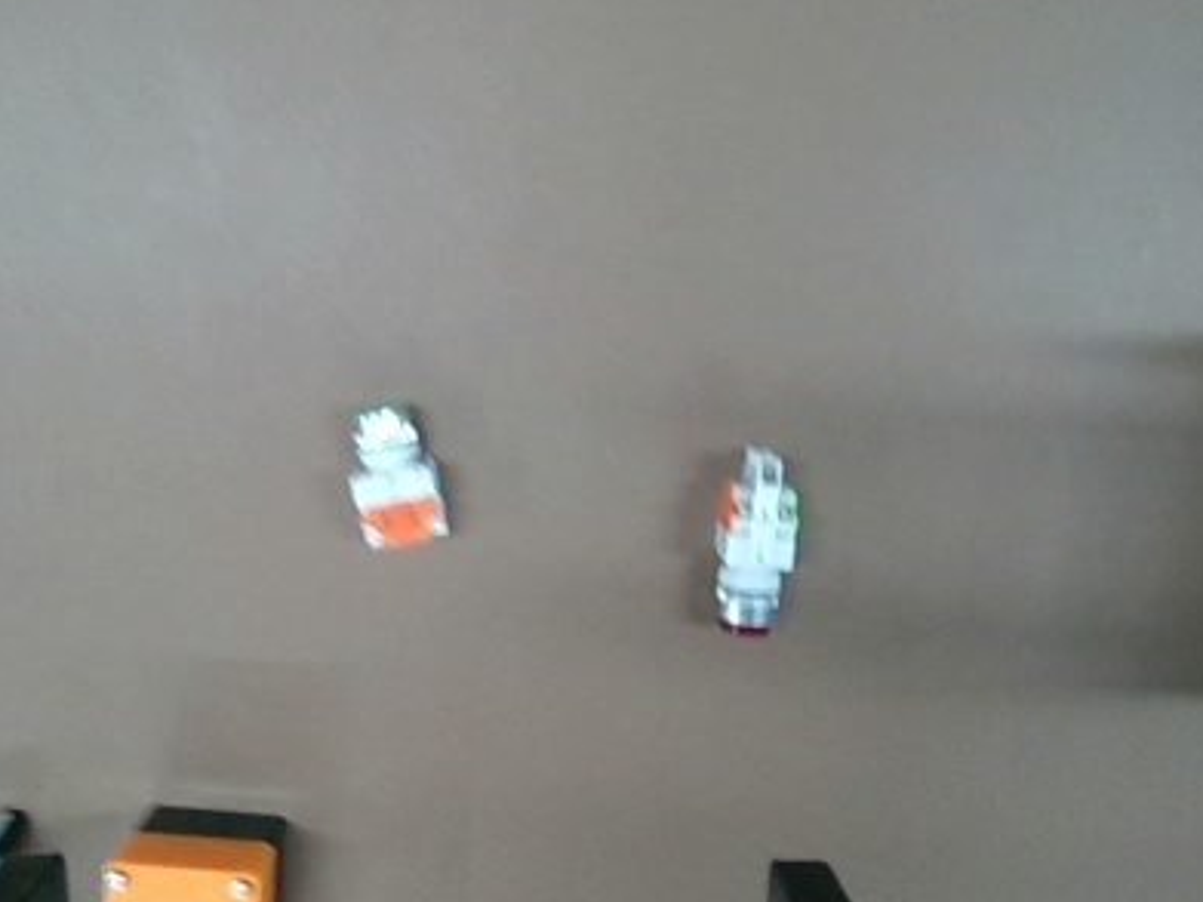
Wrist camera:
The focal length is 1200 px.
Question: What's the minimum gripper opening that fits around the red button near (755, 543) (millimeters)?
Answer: Roughly 37 millimeters.

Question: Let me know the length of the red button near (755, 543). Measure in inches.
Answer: Around 3.3 inches long.

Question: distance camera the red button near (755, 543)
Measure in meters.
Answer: Estimated at 0.536 meters.

